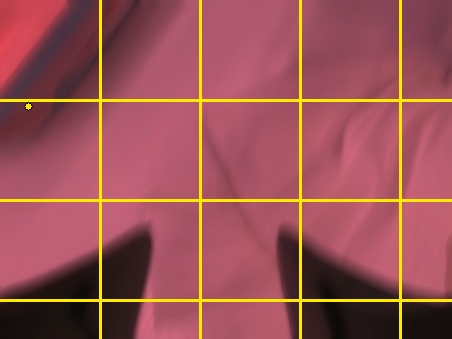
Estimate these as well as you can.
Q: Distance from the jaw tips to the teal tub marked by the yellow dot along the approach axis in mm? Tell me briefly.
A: Looks like 89 mm.
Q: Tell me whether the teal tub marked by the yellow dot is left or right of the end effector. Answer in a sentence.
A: That's left.
